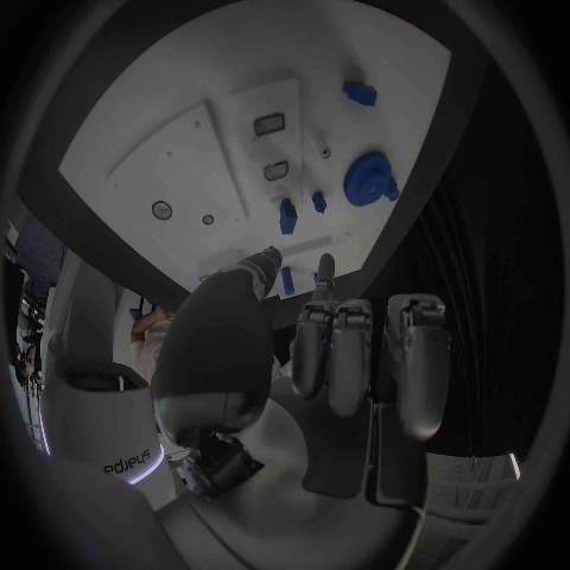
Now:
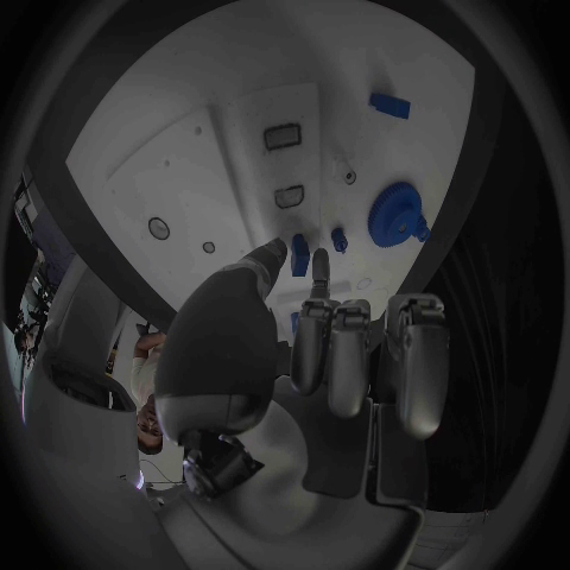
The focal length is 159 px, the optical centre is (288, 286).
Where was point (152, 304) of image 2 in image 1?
[153, 282]
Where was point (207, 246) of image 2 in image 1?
[206, 219]
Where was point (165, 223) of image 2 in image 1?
[168, 205]
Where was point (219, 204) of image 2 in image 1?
[217, 183]
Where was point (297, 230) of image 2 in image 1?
[284, 196]
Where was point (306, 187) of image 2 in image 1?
[290, 162]
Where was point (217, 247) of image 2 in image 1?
[216, 218]
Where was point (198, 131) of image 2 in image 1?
[197, 124]
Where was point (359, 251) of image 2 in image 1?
[337, 210]
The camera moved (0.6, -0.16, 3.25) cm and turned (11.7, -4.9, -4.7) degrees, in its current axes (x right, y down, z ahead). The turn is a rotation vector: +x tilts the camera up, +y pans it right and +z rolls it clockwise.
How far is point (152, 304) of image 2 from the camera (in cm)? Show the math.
In image 1: (153, 282)
Lens distortion: too large to triangulate
Depth: about 20.8 cm
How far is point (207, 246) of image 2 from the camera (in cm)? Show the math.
In image 1: (206, 219)
Lens distortion: too large to triangulate
Depth: about 13.9 cm
